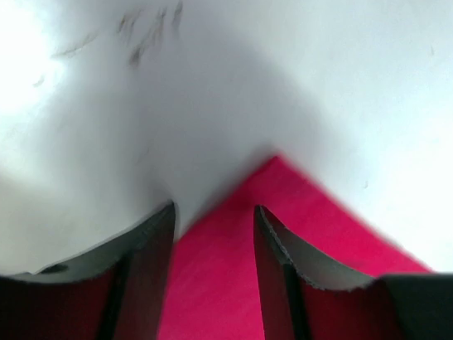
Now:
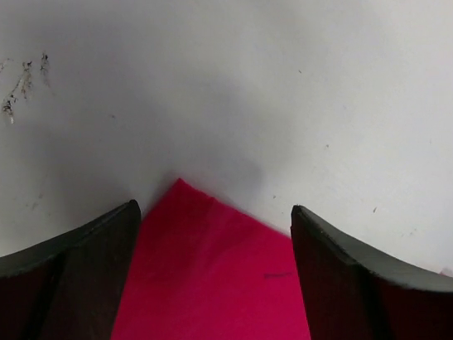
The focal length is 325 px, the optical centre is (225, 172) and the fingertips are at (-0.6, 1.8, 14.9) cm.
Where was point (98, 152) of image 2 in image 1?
[207, 114]
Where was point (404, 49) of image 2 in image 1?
out of view
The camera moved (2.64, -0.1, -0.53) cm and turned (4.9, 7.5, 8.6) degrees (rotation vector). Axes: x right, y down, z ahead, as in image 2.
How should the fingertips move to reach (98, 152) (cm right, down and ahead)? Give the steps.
Same point in image 1: (207, 114)
Lens distortion: small
Without the rotation = (207, 114) rotated by (-4.9, -7.5, -8.6) degrees = (158, 148)
Disparity in x = 158 − 98 = 60 px
Pixels from centre = 158 − 225 = -67 px
Depth = (focal length × move right − pixels from centre × move ahead) / disparity = (325 × 2.64 − (-67) × (-0.53)) / 60 = (858 − 35.51) / 60 = 822.49 / 60 = 13.7 cm
Right of the camera = (x − centre x) × depth / focal length = (98 − 225) × 13.7 / 325 = -5.4 cm
Down from the camera = (y − centre y) × depth / focal length = (152 − 172) × 13.7 / 325 = -0.8 cm
Offset = (right, down, depth) − fingertips = (-5.4, -0.8, 13.7) − (-0.6, 1.8, 14.9) = (-4.8, -2.6, -1.2) cm
Between the fingers? no
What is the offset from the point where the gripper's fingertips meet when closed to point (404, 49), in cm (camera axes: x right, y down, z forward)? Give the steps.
Same point in image 1: out of view, so can't triangulate
Estimated depth ≈ 19.1 cm
Right of the camera ≈ 10.6 cm
Down from the camera ≈ -7.4 cm
Offset = (right, down, depth) − fingertips = (10.6, -7.4, 19.1) − (-0.6, 1.8, 14.9) = (11.2, -9.2, 4.2) cm
Between the fingers? no
